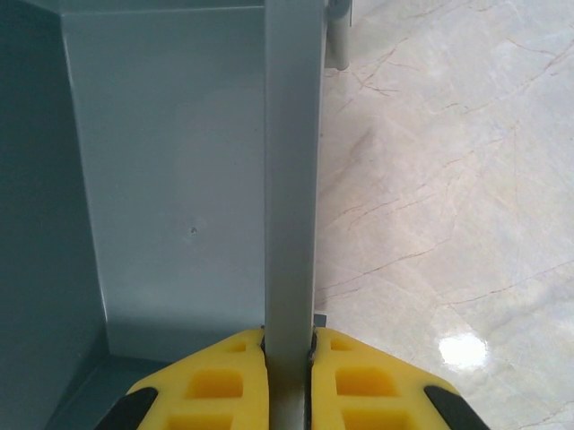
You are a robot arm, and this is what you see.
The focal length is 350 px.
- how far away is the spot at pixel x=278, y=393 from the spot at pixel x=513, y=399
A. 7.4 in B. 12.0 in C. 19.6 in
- A. 7.4 in
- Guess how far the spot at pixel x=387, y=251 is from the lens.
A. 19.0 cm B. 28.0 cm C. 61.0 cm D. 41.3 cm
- A. 19.0 cm
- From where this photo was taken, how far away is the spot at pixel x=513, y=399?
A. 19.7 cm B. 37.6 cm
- A. 19.7 cm
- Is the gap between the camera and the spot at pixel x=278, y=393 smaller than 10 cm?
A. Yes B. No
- A. Yes
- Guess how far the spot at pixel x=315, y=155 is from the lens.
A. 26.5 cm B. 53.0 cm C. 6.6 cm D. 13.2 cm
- C. 6.6 cm
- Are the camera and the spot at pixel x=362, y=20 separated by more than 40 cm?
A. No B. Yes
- A. No
